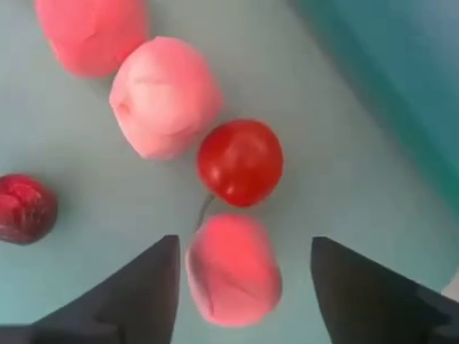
(1) From the wrist camera view, how far is the dark red berry at (14,210) from the fingertips? In millimetres, please. Roughly is fine. Tell me briefly.
Solution: 72 mm.
(2) the move, not forward, that aims the claw at the red cherry at (241,163)? In millimetres, please. Roughly is fine. Tell me briefly.
Solution: Just 1 mm left and 29 mm up.
